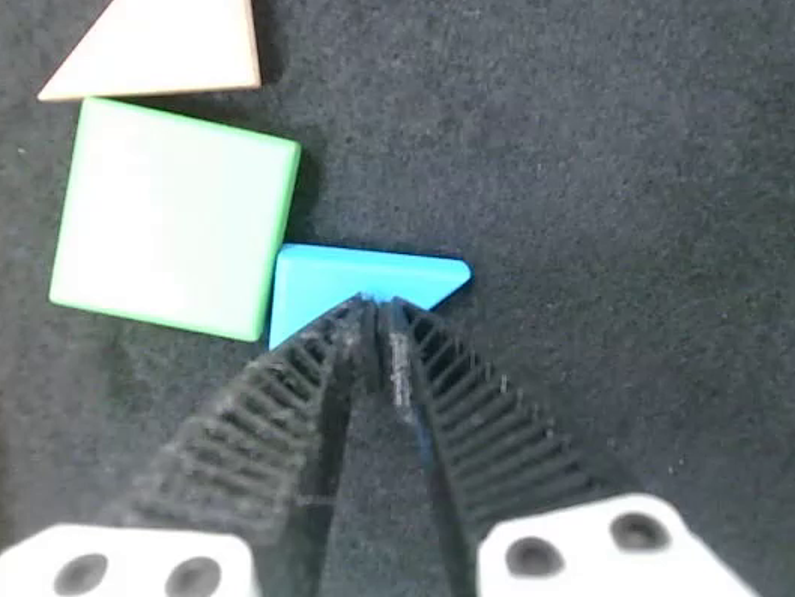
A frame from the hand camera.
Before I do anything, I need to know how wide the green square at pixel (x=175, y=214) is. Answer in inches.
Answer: 1.4 inches
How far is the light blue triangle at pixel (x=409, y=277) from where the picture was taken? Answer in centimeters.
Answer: 12.6 centimeters
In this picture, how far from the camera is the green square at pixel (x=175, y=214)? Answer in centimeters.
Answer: 11.7 centimeters
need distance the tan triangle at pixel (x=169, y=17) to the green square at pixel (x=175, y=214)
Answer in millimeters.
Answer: 34 millimeters
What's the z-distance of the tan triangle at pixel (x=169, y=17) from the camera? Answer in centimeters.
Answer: 11.7 centimeters
